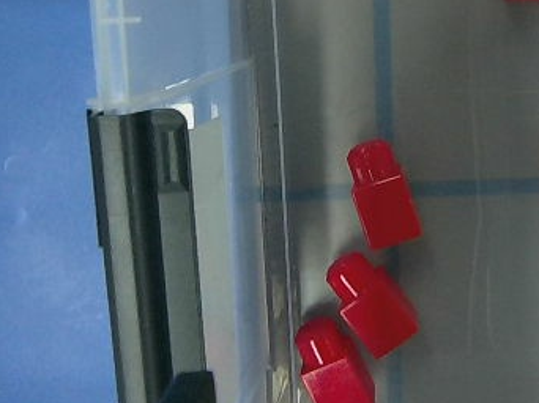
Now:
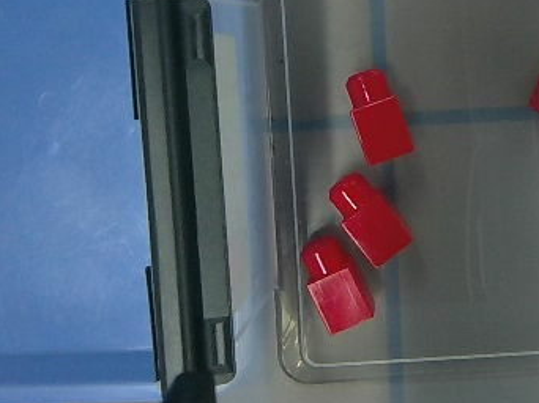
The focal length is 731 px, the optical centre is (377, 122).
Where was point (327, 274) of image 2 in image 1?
[323, 364]
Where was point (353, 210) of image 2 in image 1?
[353, 297]
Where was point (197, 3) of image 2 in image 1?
[171, 118]
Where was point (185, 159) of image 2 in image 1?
[155, 308]
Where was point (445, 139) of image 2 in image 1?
[456, 212]
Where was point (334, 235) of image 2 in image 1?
[332, 317]
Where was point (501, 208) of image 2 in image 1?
[517, 288]
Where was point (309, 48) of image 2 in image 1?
[306, 110]
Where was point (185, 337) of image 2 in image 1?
out of view
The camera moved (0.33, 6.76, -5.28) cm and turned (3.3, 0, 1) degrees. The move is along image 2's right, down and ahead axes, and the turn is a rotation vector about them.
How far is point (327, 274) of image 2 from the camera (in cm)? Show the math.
Match in image 1: (323, 364)
Lens distortion: small
With the camera's turn undone = (323, 364) rotated by (-3.3, 0, -1) degrees = (327, 413)
Parallax in y = 413 - 274 = 139 px
Pixels from centre = 413 - 122 = 291 px
Depth = (focal length · move down - pixels from centre · move ahead) / parallax = (731 · 6.76 - 291 · (-5.28)) / 139 = (4941.56 - (-1536.48)) / 139 = 6478.04 / 139 = 46.6 cm
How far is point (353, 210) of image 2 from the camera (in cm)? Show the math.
Match in image 1: (353, 297)
Lens distortion: small
With the camera's turn undone = (353, 297) rotated by (-3.3, 0, -1) degrees = (356, 343)
Parallax in y = 343 - 210 = 133 px
Pixels from centre = 343 - 122 = 221 px
Depth = (focal length · move down - pixels from centre · move ahead) / parallax = (731 · 6.76 - 221 · (-5.28)) / 133 = (4941.56 - (-1166.88)) / 133 = 6108.44 / 133 = 45.9 cm
